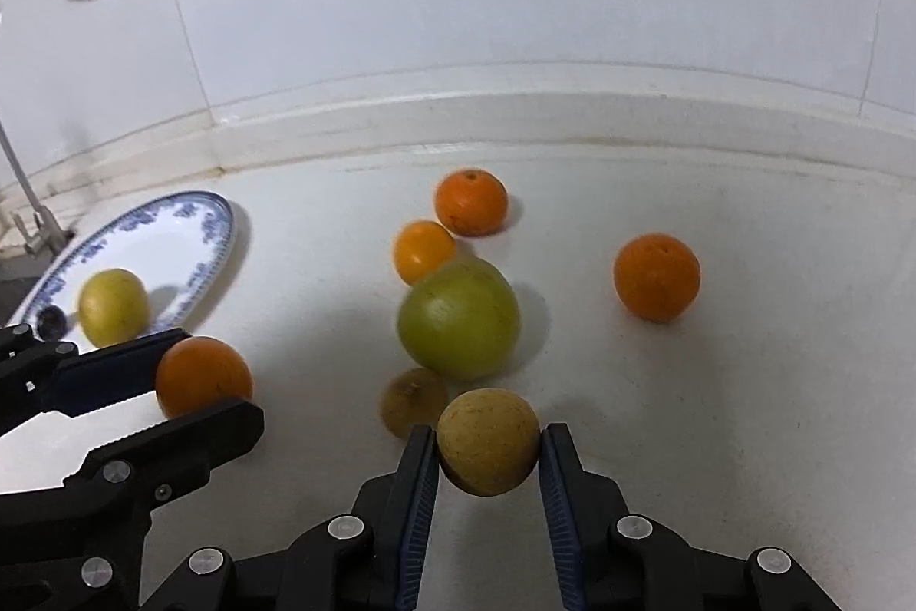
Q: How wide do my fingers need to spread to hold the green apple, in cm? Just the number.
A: 4.5
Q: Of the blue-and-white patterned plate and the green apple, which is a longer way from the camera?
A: blue-and-white patterned plate
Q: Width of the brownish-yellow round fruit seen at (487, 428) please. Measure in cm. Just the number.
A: 2.4
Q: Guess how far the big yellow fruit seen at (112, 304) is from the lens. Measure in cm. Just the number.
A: 20.1
